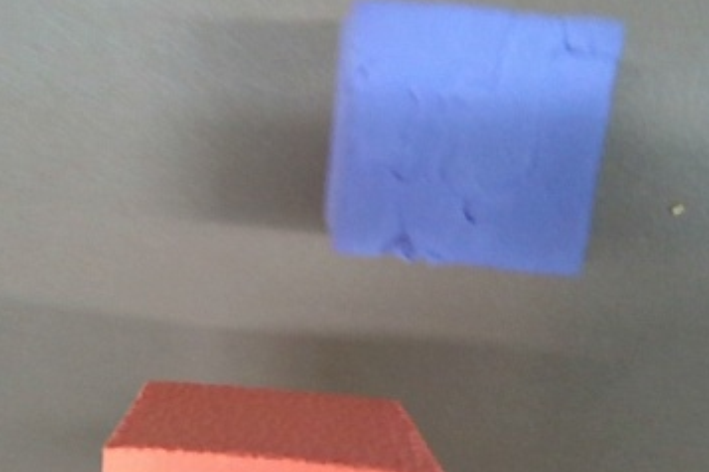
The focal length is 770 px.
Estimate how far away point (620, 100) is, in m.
0.233
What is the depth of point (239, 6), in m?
0.224
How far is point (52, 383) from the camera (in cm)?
25.5
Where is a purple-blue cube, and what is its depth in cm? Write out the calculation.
Pixel: (471, 114)
Opposite edges: (335, 123), (600, 148)
Apparent size = √((600 - 335)² + (148 - 123)²) = 266 px
Actual size ≈ 6.3 cm
Distance = focal length · actual size / apparent size = 770 · 6.3 / 266 = 18.2 cm
